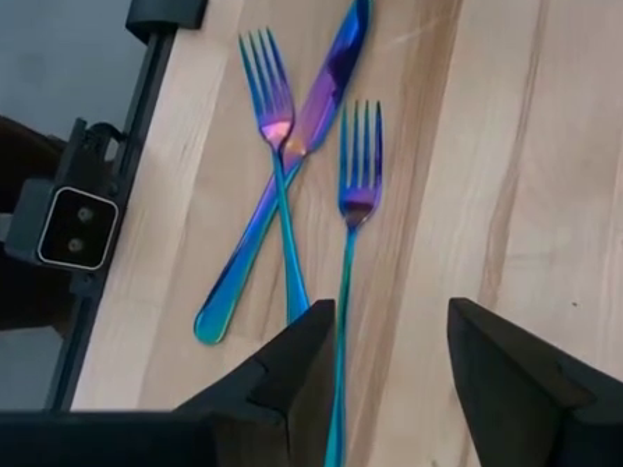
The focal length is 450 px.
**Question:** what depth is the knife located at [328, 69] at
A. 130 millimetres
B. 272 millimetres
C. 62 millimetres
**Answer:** B. 272 millimetres

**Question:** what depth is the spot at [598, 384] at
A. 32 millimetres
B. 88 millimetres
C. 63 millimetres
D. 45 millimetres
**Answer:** C. 63 millimetres

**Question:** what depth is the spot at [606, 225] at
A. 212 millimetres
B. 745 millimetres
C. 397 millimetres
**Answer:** A. 212 millimetres

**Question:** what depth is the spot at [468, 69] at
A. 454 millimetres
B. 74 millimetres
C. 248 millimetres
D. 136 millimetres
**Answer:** C. 248 millimetres

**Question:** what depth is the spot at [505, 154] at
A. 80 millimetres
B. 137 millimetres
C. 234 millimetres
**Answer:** C. 234 millimetres

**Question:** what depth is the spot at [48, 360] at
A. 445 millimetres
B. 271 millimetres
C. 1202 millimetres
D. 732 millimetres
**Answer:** C. 1202 millimetres

